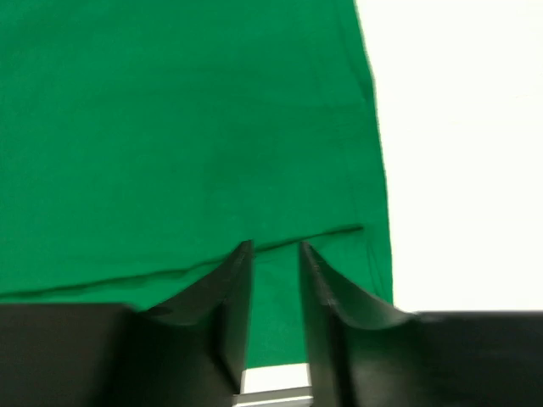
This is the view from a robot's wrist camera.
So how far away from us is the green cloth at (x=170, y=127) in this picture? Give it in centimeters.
20.6 centimeters
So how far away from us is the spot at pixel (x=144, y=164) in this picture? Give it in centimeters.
21.5 centimeters
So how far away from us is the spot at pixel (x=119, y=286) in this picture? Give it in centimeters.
25.9 centimeters
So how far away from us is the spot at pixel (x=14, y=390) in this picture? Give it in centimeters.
2.9 centimeters
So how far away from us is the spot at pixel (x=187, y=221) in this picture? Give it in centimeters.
23.5 centimeters
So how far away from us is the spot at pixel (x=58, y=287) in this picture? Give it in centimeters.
25.9 centimeters
